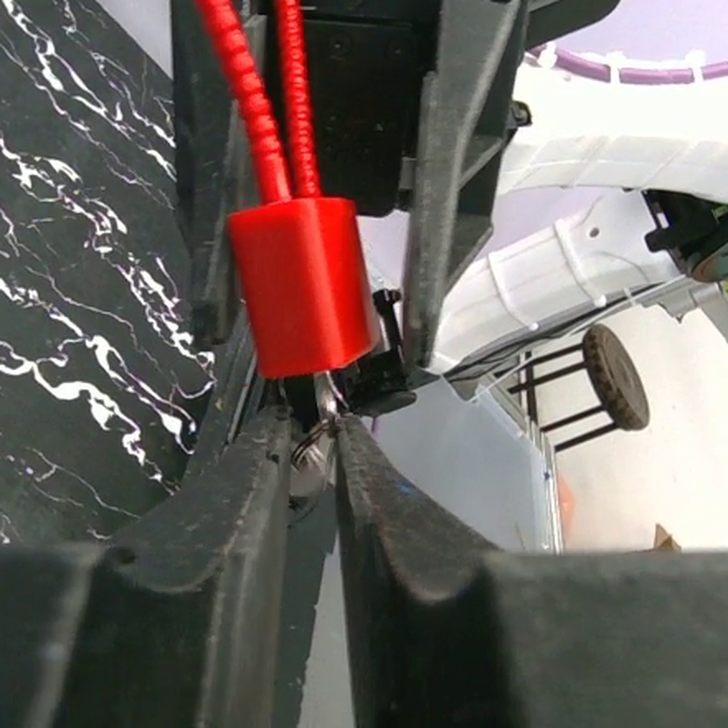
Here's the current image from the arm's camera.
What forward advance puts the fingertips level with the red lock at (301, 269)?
0.006 m
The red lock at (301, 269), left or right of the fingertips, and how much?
left 0.001 m
